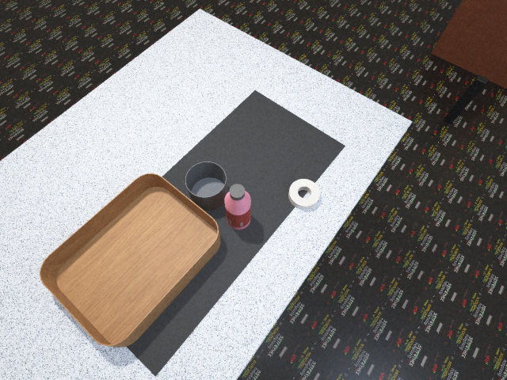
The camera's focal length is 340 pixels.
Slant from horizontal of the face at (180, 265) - 0 deg
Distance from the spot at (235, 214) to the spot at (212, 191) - 142 millimeters
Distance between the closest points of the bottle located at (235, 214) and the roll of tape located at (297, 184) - 101 millimeters
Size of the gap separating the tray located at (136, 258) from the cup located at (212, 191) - 10 millimeters
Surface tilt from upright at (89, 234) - 1 deg
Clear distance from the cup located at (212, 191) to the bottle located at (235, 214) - 24 millimeters
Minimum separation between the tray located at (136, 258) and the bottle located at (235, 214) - 29 millimeters
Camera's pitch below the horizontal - 63 deg
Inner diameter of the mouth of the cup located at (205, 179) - 87 millimeters
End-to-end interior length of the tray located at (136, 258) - 303 millimeters
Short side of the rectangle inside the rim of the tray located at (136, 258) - 230 millimeters
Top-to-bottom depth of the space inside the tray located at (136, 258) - 61 millimeters
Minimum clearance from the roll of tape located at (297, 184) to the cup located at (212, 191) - 145 millimeters
